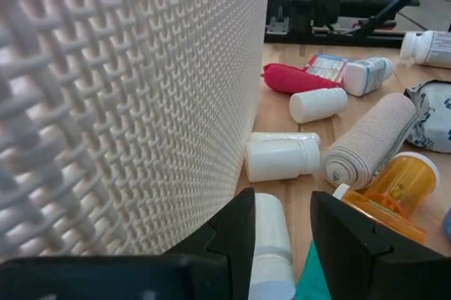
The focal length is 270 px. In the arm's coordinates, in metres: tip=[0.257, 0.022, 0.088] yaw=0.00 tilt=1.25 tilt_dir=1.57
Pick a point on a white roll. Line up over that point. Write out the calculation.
White roll: at (361, 151)
Spot straight below the gripper: (275, 291)
Gap right in the picture ≈ 0.081 m
Gap up in the picture ≈ 0.115 m
Picture right, in the arm's axes = (cos(yaw), sin(yaw)) = (cos(0.00), sin(0.00)) = (1.000, 0.000)
Picture up, in the arm's axes = (-sin(yaw), cos(yaw)) = (0.000, 1.000)
Move = gap right × picture right + gap up × picture up = 0.081 × (1.000, 0.000) + 0.115 × (0.000, 1.000) = (0.081, 0.115) m
Goal = tip + move = (0.257, 0.022) + (0.081, 0.115) = (0.338, 0.137) m
Distance to move = √(0.081² + 0.115²) = 0.141 m
Lined up before the move (within 0.02 m)? 0.141 ≥ 0.02, so no
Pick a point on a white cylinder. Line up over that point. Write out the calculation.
White cylinder: at (315, 104)
Spot straight below the gripper: (275, 291)
Gap right in the picture ≈ 0.058 m
Gap up in the picture ≈ 0.221 m
Picture right, in the arm's axes = (cos(yaw), sin(yaw)) = (cos(0.00), sin(0.00)) = (1.000, 0.000)
Picture up, in the arm's axes = (-sin(yaw), cos(yaw)) = (0.000, 1.000)
Move = gap right × picture right + gap up × picture up = 0.058 × (1.000, 0.000) + 0.221 × (0.000, 1.000) = (0.058, 0.221) m
Goal = tip + move = (0.257, 0.022) + (0.058, 0.221) = (0.315, 0.243) m
Distance to move = √(0.058² + 0.221²) = 0.228 m
Lined up before the move (within 0.02 m)? 0.228 ≥ 0.02, so no
